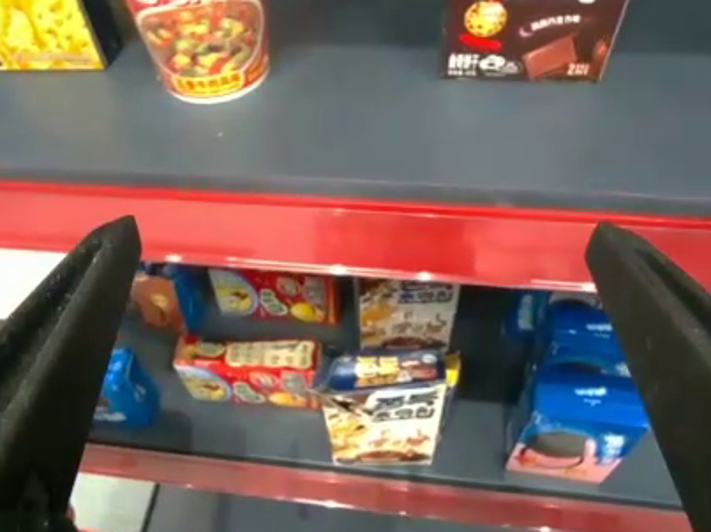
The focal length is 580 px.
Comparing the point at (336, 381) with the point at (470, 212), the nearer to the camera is the point at (470, 212).
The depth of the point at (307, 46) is 36.8 cm.
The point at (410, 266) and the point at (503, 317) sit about 42.9 cm from each other.
